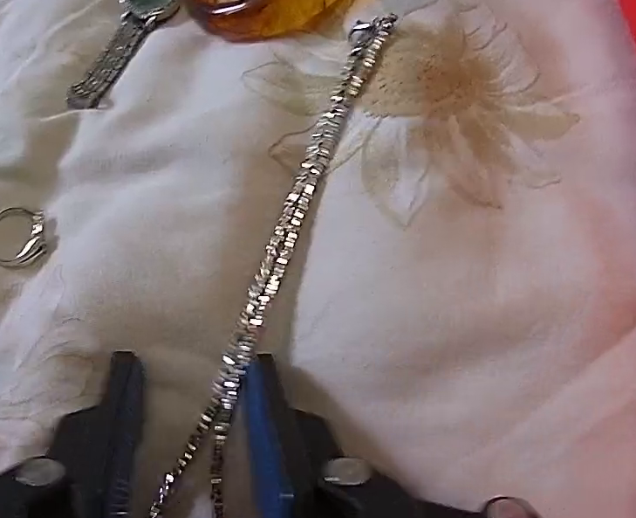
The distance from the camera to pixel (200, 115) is 0.14 metres.
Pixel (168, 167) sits 0.14 metres from the camera.
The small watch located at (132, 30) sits 0.17 metres from the camera.
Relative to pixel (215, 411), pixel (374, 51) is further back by 0.03 metres.
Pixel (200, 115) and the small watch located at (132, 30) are 0.06 metres apart.
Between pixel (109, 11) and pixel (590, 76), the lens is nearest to pixel (590, 76).
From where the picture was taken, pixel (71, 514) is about 0.07 metres away.
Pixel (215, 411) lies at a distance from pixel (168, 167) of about 0.07 metres.
